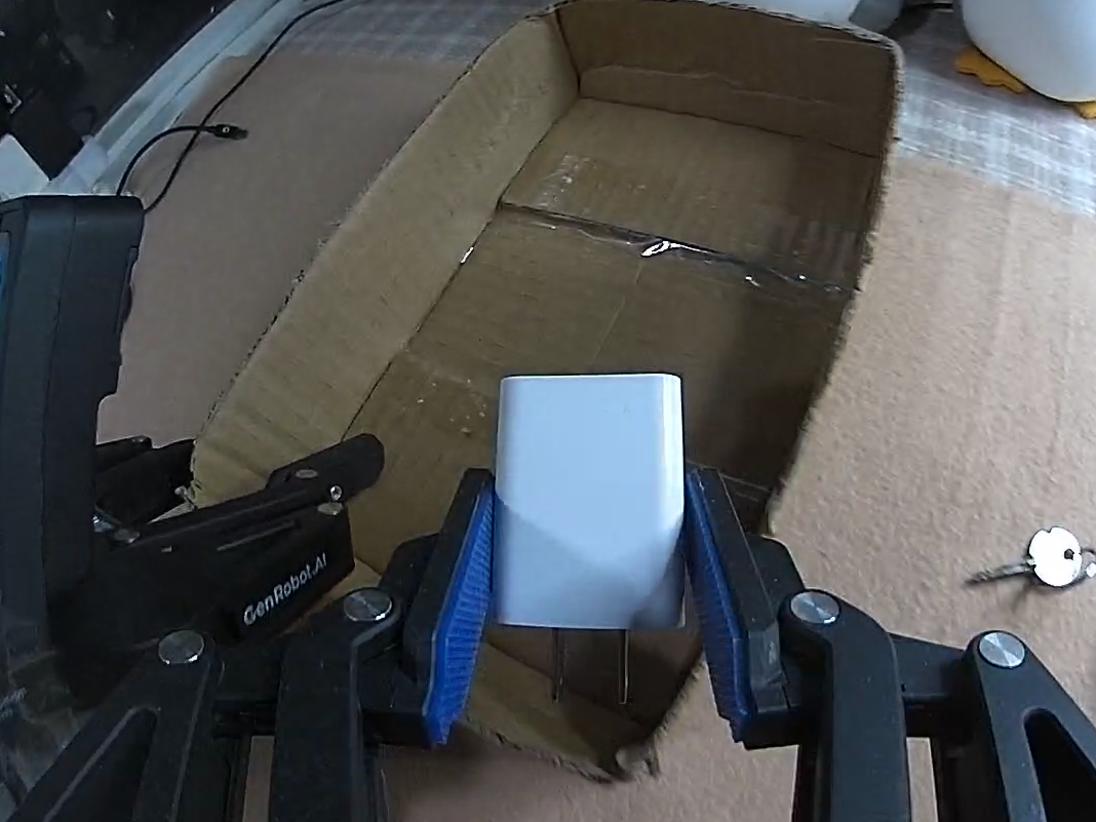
<question>From the viewpoint of the camera, is the white wall charger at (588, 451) to the right or left of the key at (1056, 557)?
[A] left
[B] right</question>
<answer>[A] left</answer>
<question>Does the white wall charger measure under 2 cm across?
[A] Yes
[B] No</question>
<answer>[B] No</answer>
